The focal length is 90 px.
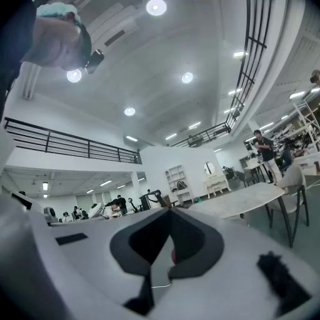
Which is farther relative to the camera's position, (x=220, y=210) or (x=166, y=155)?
(x=166, y=155)

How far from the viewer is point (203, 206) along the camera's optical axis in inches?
45.57

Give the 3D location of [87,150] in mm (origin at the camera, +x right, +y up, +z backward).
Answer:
(-2802, 369, -3221)

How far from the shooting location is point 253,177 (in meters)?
2.090

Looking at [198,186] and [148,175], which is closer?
[198,186]

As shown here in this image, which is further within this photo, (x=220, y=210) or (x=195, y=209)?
(x=195, y=209)

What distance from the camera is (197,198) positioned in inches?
148.78

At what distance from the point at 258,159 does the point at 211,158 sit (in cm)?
205.4

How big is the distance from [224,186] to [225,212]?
3.427 m

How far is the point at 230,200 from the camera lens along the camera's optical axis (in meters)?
0.939

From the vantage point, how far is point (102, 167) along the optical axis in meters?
3.234

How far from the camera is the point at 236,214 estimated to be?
598 mm

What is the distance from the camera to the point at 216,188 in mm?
3520

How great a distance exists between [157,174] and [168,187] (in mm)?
882

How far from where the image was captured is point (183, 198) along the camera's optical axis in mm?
4101

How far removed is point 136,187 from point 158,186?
3.651ft

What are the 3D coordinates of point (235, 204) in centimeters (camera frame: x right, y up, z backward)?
(80.9, -49.7, -77.2)

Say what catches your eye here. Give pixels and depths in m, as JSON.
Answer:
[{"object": "table", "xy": [245, 198], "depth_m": 0.757}]
